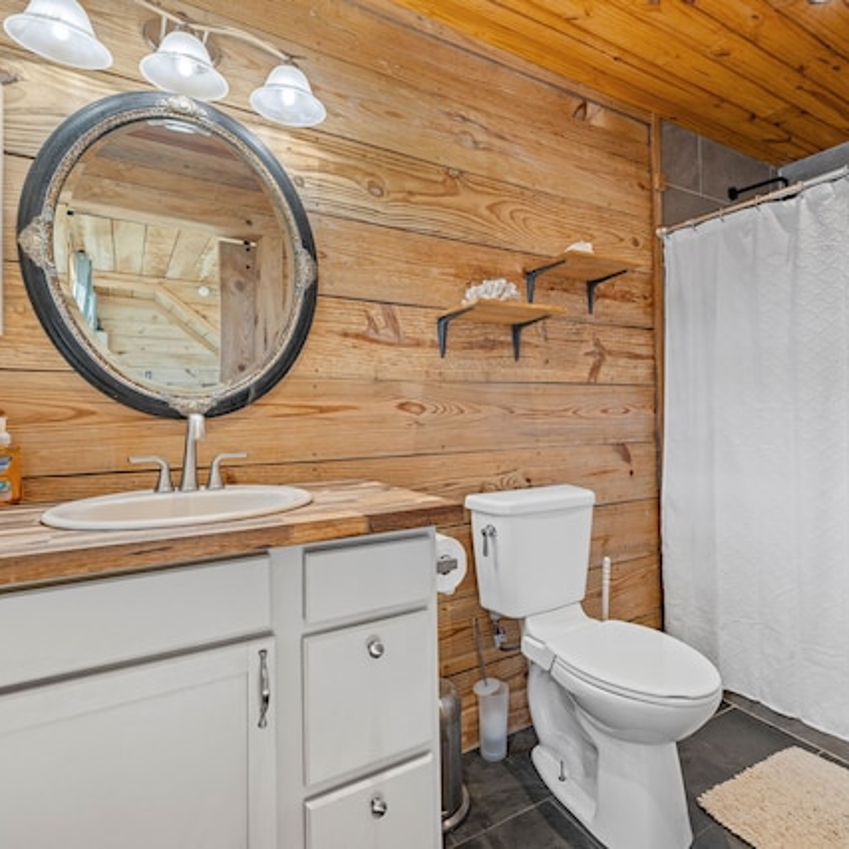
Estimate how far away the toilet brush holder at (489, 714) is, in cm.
173.0
